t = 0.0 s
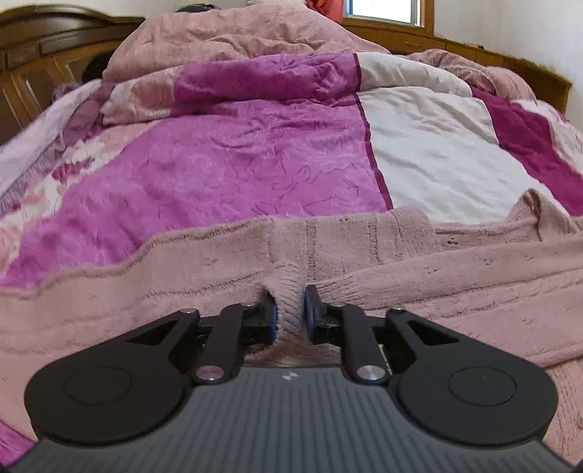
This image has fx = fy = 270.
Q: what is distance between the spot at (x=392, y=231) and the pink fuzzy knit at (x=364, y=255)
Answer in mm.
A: 35
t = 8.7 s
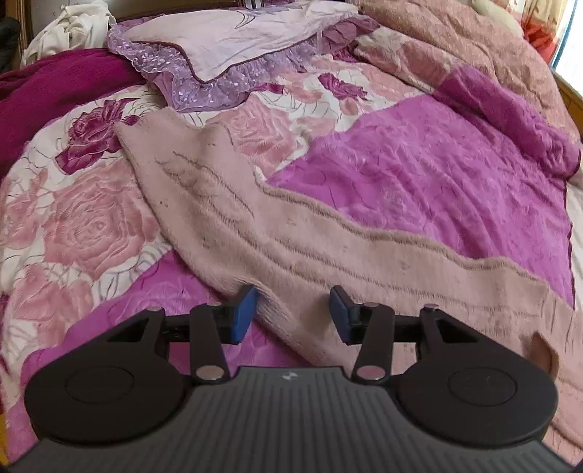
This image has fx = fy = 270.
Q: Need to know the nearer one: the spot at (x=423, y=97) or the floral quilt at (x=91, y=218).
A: floral quilt at (x=91, y=218)
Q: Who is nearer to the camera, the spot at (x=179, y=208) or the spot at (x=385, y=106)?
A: spot at (x=179, y=208)
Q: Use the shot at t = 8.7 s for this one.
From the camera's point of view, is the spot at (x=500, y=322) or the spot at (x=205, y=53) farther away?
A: spot at (x=205, y=53)
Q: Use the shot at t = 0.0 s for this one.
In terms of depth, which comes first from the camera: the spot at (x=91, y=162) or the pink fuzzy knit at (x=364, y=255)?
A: pink fuzzy knit at (x=364, y=255)
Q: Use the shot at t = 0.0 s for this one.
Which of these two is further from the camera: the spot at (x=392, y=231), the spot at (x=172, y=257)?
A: spot at (x=392, y=231)
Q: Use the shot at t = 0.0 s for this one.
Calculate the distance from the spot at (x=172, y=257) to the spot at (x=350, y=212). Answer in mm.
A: 151
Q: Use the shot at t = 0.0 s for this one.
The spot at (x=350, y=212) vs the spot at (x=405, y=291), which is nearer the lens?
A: spot at (x=405, y=291)
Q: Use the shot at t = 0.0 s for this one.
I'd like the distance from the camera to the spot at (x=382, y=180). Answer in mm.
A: 279
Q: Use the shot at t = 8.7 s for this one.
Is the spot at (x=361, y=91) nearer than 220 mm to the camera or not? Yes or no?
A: no
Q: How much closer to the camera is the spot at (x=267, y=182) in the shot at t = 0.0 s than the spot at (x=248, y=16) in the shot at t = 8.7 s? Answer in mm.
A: 75
